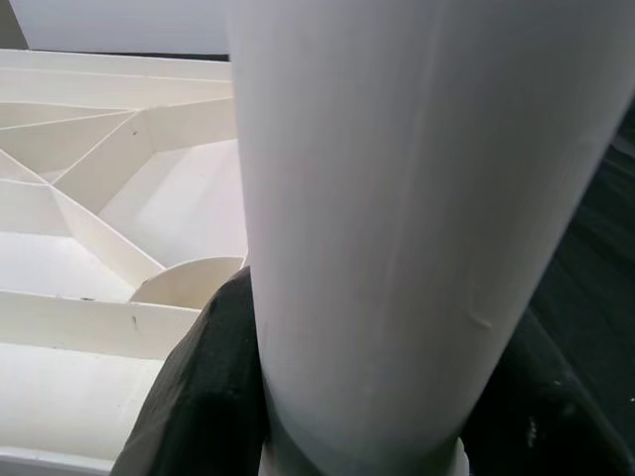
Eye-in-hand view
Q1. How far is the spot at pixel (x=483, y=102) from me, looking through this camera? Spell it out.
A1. four centimetres

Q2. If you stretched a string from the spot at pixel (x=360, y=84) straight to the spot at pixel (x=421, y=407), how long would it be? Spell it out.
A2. four centimetres

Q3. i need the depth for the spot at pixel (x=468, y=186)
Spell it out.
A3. five centimetres

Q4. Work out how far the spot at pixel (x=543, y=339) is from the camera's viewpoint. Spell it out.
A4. six centimetres

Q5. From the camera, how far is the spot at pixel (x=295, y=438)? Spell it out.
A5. six centimetres

